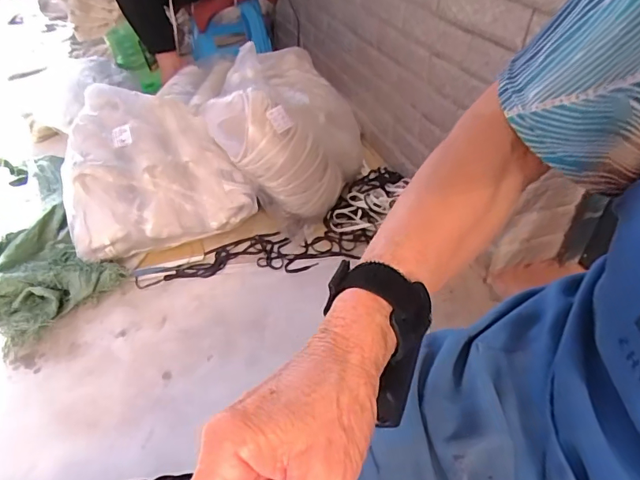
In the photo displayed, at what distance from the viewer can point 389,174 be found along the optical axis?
3.891 feet

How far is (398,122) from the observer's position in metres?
1.124

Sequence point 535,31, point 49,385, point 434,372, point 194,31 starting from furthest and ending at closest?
point 194,31, point 49,385, point 535,31, point 434,372

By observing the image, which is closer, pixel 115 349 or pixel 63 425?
pixel 63 425

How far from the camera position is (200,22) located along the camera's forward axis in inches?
71.04

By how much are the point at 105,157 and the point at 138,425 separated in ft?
1.955

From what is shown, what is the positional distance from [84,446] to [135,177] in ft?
1.803

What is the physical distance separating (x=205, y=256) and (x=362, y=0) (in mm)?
754

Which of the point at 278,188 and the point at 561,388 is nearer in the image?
the point at 561,388

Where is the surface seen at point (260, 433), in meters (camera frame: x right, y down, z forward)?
(-0.025, 0.082, 0.193)

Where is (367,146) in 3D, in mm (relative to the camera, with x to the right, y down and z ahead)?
(139, -279, 1377)

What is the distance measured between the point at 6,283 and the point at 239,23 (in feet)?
5.681

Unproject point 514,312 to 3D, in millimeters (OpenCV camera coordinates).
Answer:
(152, 57, 371)

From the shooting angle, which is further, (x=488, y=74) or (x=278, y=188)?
(x=278, y=188)

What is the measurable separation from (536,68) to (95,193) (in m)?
0.931

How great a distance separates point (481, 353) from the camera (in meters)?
0.325

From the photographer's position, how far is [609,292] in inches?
10.62

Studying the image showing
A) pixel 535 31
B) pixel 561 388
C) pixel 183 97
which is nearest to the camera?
pixel 561 388

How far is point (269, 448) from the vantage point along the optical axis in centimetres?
19.3

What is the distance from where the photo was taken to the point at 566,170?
0.978 ft

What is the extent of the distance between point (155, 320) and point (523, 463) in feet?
2.470

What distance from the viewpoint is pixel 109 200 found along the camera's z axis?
97.3 cm

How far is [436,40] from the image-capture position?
921mm
